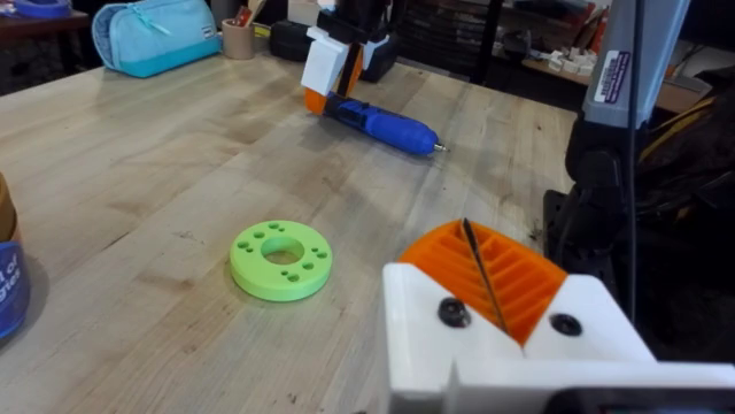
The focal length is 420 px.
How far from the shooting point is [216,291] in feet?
1.118

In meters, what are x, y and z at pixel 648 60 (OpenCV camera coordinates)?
(0.228, -0.121, 0.335)

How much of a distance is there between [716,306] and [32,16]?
1824 mm

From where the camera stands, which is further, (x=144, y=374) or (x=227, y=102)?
(x=227, y=102)

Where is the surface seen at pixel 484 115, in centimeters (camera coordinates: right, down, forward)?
(21.2, -16.9, 73.9)

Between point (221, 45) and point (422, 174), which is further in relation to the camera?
point (221, 45)

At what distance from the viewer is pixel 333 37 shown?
495mm

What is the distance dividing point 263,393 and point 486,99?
693 millimetres

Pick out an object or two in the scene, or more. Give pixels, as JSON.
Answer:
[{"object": "orange ribs", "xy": [494, 270]}]

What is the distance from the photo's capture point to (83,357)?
0.918ft

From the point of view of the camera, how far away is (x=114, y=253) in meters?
0.354

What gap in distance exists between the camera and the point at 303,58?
2.592ft

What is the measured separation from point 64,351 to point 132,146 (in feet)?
0.884

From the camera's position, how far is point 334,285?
0.366 m

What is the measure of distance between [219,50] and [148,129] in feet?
1.020

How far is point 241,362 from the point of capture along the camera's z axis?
296 millimetres

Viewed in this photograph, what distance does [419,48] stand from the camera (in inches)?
63.79
